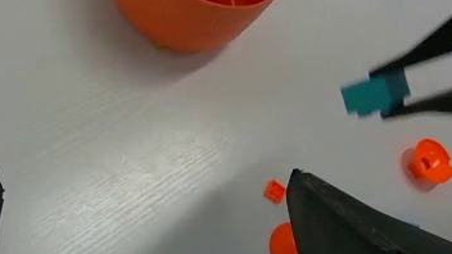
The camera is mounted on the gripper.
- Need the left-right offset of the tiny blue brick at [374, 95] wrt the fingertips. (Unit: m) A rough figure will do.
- Should be 0.14 m to the right.
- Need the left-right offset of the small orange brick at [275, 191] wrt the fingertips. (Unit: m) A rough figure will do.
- Should be 0.11 m to the right.
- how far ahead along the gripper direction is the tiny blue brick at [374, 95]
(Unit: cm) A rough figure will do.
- That'd be 13 cm.
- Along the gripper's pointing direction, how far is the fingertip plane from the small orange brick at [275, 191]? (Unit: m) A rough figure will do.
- Around 0.16 m to go.
